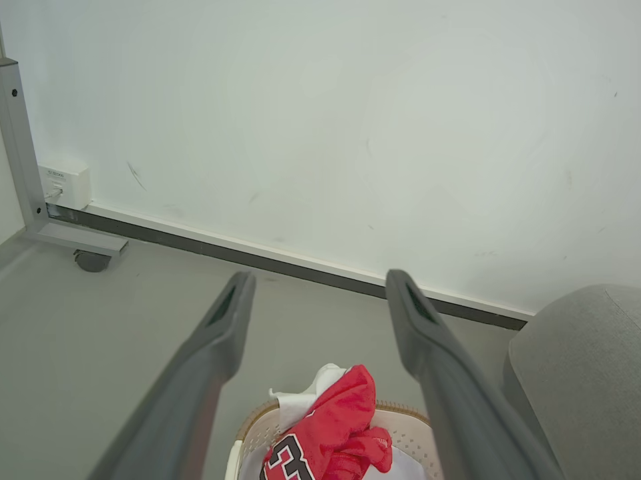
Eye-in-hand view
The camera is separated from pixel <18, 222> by 59 centimetres.
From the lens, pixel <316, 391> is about 43 centimetres away.
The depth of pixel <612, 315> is 51 centimetres.
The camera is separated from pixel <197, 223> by 77 centimetres.
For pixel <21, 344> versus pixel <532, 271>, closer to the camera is pixel <21, 344>.
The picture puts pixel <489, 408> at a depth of 6 centimetres.
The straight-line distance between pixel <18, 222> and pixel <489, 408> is 81 centimetres.
